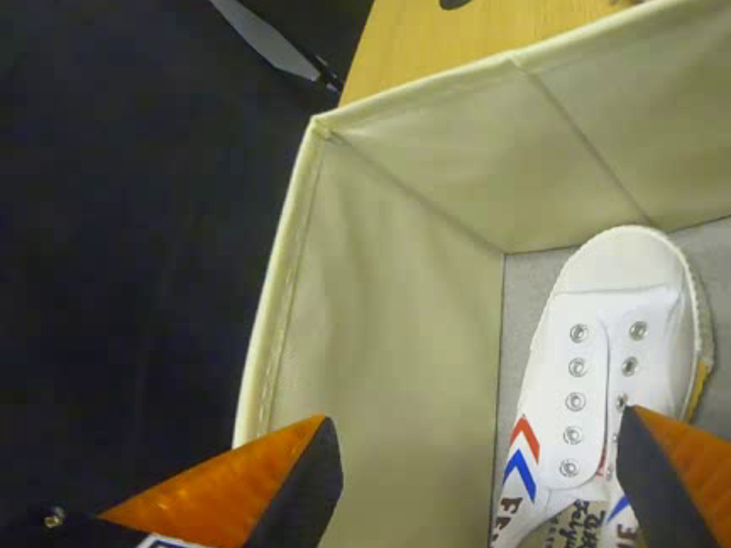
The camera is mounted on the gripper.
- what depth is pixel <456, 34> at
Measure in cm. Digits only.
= 47.5
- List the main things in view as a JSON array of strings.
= ["white shoe with red and blue stripes", "beige fabric bin", "orange and black gripper fingers", "wooden surface", "dark area on the left"]
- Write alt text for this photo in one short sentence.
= A gripper with orange and black fingers reaches over a white shoe in a beige fabric bin.
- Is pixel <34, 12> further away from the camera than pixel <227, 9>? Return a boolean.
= False
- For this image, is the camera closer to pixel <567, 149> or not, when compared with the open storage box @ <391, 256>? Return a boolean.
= True
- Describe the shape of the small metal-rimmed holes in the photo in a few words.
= Small and round
